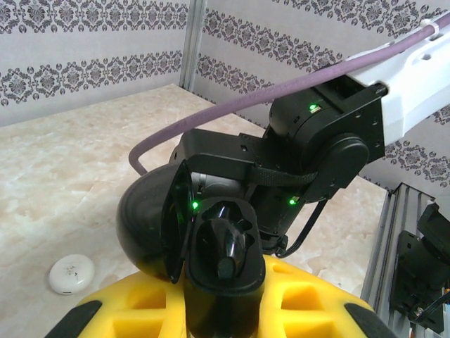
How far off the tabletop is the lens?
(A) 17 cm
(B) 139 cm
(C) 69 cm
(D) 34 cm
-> D
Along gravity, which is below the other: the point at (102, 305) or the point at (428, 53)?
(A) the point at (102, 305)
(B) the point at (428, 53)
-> A
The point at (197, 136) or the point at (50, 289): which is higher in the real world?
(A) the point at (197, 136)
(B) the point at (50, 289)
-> A
